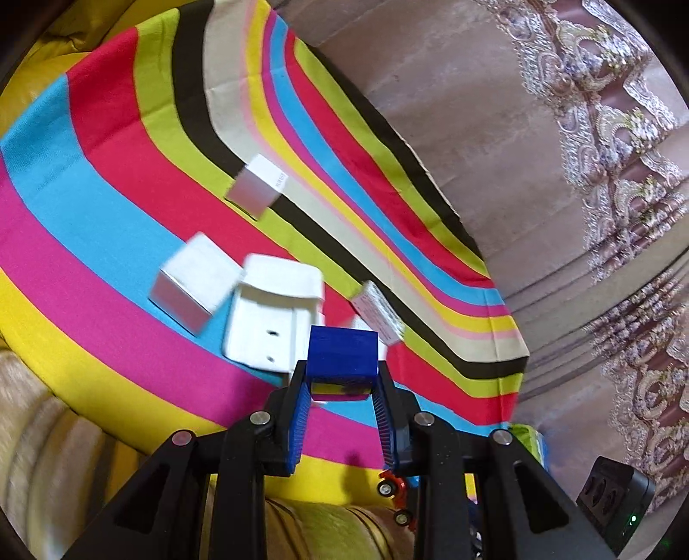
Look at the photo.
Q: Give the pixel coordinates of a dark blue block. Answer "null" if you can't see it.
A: 344,350
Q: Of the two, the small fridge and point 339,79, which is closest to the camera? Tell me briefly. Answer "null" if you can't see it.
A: null
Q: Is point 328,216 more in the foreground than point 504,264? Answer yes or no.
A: yes
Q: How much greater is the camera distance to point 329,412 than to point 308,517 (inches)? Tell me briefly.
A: The front-to-back separation from point 308,517 back to point 329,412 is 3.5 in.
